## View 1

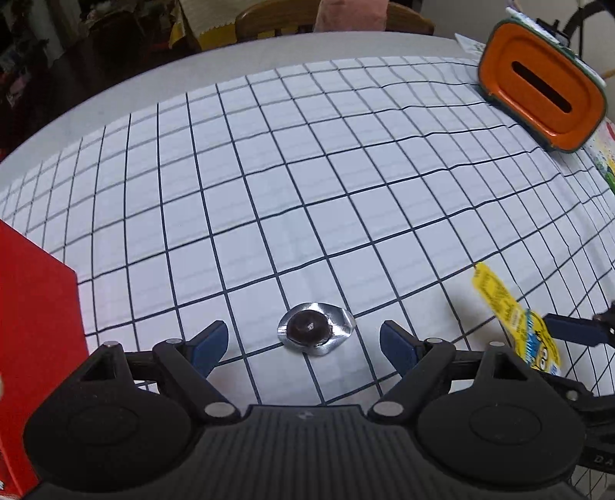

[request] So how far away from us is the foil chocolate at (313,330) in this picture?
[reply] 18.1 centimeters
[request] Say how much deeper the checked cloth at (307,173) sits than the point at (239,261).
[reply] 3.3 centimeters
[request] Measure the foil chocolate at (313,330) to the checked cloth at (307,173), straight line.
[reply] 13.0 centimeters
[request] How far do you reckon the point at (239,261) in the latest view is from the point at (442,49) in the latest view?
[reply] 51.2 centimeters
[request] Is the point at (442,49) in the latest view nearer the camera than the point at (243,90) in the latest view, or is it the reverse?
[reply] the point at (243,90) in the latest view
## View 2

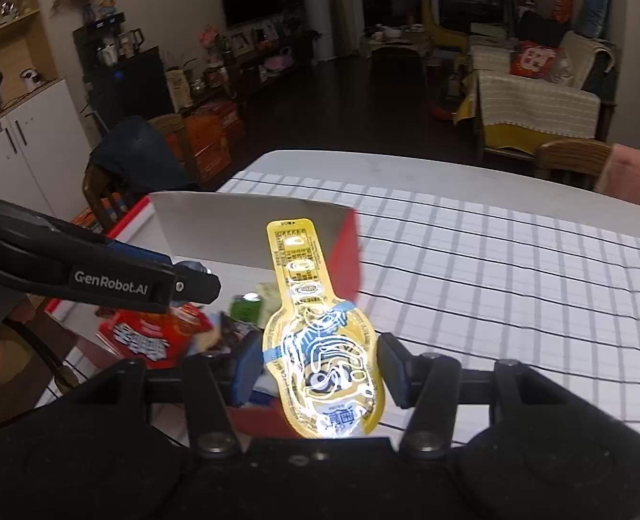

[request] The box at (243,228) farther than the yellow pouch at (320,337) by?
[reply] 25.3 centimeters
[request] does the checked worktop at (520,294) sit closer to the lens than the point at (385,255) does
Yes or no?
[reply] yes
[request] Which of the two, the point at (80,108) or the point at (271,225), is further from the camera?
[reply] the point at (80,108)
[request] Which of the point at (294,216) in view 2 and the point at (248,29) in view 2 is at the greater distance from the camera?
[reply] the point at (248,29) in view 2
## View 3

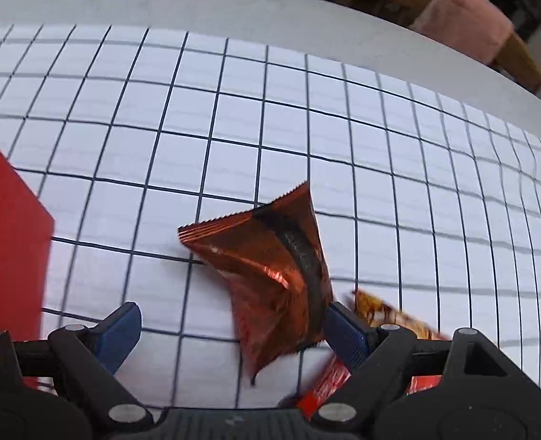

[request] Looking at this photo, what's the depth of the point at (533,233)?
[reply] 31.6 centimeters
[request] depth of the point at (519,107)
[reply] 40.5 centimeters
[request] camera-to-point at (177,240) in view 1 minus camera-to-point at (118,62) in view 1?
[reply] -145.2 centimeters
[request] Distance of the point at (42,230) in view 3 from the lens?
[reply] 18.4 centimeters
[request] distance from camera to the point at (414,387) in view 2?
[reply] 9.7 centimeters
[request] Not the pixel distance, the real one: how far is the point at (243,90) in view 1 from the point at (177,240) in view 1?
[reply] 19.7 centimeters
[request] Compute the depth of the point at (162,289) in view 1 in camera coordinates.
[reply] 19.3 centimeters
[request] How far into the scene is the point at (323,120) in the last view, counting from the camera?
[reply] 29.0 centimeters
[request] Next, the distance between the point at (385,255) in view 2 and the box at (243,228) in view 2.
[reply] 17.4 centimeters
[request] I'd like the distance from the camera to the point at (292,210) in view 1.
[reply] 22.2 centimeters
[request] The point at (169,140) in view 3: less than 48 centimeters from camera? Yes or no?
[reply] yes
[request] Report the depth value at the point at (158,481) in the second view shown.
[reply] 4.3 centimeters
